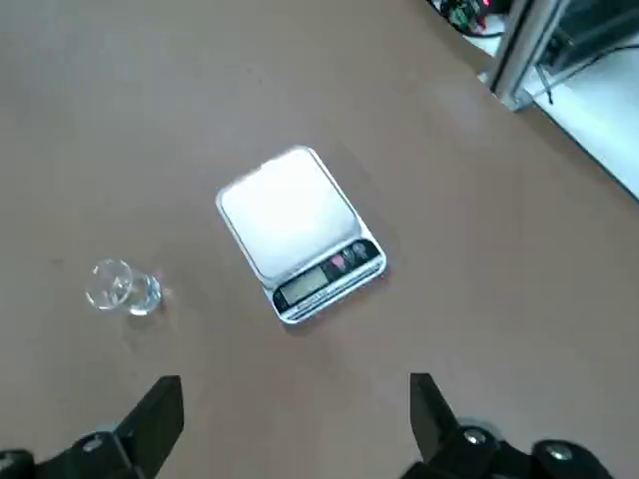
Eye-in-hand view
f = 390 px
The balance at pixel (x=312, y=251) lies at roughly 46.5 centimetres from the camera.
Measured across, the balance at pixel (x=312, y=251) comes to 14.3 centimetres.
